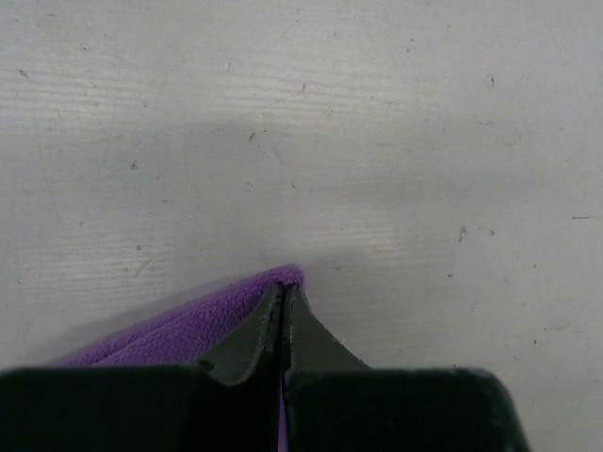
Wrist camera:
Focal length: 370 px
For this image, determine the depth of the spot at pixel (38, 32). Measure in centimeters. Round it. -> 12
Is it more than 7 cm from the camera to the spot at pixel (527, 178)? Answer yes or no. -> yes
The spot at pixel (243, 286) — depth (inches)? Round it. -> 6
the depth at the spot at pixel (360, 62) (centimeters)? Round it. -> 14
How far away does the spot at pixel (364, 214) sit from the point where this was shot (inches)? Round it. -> 6
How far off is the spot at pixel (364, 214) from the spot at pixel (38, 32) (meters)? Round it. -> 0.13
